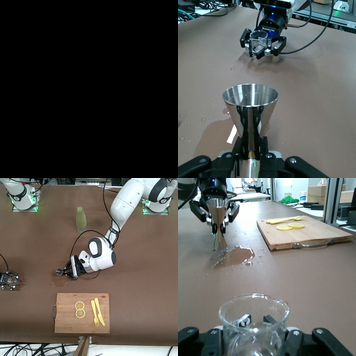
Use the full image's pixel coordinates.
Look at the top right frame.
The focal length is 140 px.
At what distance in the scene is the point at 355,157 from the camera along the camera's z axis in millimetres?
244

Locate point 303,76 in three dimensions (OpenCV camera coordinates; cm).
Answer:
(10.7, -3.6, 42.3)

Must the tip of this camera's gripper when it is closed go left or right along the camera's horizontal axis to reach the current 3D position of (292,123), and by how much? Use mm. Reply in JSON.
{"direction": "right", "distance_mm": 66}

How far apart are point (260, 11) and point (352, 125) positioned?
1.312 feet

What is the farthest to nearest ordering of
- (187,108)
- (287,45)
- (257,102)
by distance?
(287,45)
(187,108)
(257,102)

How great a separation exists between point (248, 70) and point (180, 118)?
207 mm

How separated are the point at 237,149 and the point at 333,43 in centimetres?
76.9

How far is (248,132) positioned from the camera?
12.2 centimetres

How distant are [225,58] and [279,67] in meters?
0.16

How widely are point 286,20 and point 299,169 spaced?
44.2cm

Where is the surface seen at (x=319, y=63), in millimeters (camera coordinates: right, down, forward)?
(183, -90, 514)

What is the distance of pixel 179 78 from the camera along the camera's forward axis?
1.018 feet

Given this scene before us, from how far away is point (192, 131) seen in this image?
8.70 inches

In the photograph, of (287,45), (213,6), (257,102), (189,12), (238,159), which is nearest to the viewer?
(238,159)

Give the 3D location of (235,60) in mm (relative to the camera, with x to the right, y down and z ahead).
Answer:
(-94, -85, 422)

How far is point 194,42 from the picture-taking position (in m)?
0.46

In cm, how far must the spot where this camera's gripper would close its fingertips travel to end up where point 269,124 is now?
10.1

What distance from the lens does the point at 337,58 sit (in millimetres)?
590

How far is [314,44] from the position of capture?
66.9cm

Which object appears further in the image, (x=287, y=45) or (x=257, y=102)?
(x=287, y=45)

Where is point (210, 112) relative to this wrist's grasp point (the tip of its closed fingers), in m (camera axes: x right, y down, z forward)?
(-0.087, -0.022, 0.094)

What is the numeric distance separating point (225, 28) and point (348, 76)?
0.52 meters

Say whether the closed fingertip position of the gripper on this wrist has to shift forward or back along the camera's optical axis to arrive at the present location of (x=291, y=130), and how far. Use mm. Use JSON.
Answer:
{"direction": "forward", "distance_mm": 99}

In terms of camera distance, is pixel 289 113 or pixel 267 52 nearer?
pixel 289 113

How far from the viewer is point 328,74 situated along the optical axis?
1.511 feet

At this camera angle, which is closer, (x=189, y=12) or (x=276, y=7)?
(x=276, y=7)

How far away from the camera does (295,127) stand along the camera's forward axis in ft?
0.88
